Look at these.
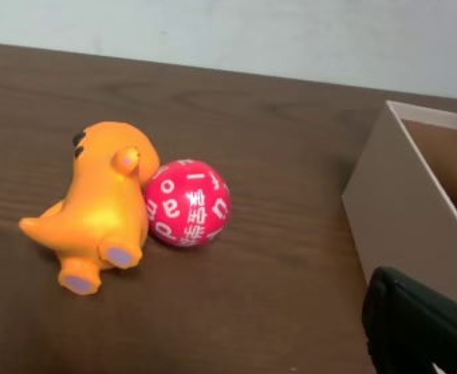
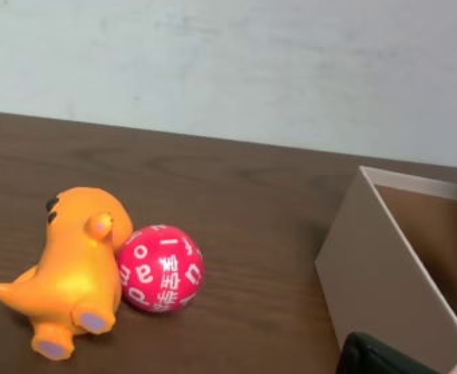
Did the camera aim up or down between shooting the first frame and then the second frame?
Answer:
up
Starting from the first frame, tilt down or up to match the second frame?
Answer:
up
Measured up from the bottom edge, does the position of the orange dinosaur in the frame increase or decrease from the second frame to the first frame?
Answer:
increase
